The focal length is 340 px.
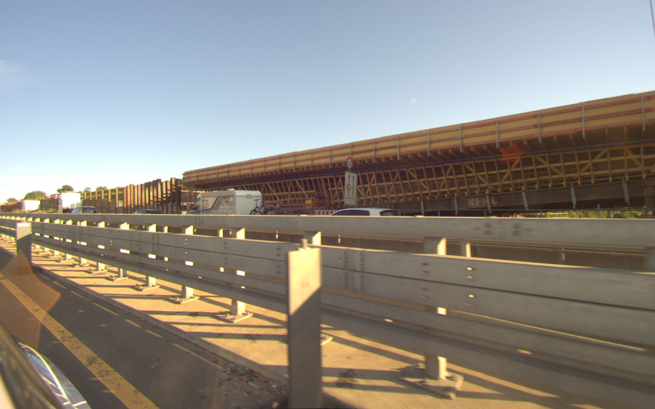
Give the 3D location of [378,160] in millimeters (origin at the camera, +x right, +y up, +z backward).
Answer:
(3643, 2693, -22009)

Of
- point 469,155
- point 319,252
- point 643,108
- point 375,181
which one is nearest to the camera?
point 319,252

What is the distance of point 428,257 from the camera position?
7.90 m

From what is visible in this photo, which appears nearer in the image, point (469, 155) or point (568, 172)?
point (568, 172)

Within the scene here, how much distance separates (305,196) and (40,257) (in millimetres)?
19707

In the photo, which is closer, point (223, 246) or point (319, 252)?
point (319, 252)

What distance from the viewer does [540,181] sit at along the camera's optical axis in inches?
790

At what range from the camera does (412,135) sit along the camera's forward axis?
20.0 meters

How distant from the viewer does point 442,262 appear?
25.3ft

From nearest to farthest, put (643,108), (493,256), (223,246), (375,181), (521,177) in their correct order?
(493,256) < (223,246) < (643,108) < (521,177) < (375,181)

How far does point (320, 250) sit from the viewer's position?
32.8 ft

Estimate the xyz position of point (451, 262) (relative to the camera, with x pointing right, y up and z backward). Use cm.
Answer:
(287, -129, -758)

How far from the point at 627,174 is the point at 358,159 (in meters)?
13.7

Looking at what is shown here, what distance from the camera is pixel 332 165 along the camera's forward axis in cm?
2403

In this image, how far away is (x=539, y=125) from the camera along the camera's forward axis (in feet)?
52.1

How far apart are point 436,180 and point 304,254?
17024 millimetres

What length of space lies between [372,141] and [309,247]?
13.0 meters

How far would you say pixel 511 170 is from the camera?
18850 mm

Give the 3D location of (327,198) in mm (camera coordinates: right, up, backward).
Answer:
(432, 392, -30629)

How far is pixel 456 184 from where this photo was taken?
20.8 m

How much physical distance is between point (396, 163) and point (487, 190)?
230 inches

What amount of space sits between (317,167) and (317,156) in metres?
0.78
